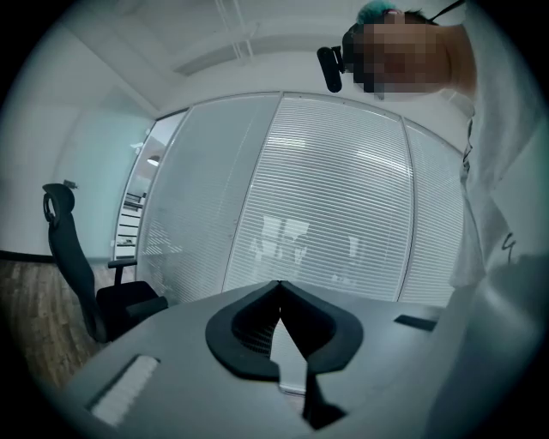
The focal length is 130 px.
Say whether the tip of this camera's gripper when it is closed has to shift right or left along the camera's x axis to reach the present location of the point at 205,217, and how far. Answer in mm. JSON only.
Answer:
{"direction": "left", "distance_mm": 503}

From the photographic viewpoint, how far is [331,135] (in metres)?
0.780

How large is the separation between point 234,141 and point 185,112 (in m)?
1.126

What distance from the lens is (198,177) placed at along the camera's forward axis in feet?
3.034

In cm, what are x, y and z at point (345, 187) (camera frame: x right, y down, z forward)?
(42.1, -19.0, 71.3)

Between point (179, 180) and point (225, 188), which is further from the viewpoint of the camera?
point (179, 180)

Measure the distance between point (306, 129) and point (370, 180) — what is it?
570mm

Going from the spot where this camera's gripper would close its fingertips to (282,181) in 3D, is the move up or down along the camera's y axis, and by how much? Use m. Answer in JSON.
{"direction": "up", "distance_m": 0.288}

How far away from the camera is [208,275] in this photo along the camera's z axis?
0.781m

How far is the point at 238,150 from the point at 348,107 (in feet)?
3.251

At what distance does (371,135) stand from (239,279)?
4.484 ft

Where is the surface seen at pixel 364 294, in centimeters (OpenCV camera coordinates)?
(50.9, 43.6, 59.4)

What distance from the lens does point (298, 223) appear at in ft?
2.401

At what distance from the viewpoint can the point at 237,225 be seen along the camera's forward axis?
0.794 metres

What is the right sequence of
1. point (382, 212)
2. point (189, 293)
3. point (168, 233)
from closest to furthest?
point (382, 212), point (189, 293), point (168, 233)

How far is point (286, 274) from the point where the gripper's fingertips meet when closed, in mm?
647

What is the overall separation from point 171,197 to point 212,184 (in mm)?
467

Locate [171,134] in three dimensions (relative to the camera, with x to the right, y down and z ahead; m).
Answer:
(-1.330, -1.082, 1.207)

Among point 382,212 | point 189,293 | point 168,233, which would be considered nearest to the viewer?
point 382,212

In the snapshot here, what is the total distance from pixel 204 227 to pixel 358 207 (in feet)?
3.310

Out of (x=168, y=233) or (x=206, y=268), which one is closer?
(x=206, y=268)

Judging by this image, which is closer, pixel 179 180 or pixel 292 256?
pixel 292 256

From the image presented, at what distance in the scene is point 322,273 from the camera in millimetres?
661

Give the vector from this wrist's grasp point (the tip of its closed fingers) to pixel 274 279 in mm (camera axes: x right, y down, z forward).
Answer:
(-15, 296, 594)

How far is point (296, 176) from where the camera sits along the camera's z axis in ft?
2.552

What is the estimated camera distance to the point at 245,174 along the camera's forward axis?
84.3 cm

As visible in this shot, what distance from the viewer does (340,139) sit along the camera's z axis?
76.5 cm
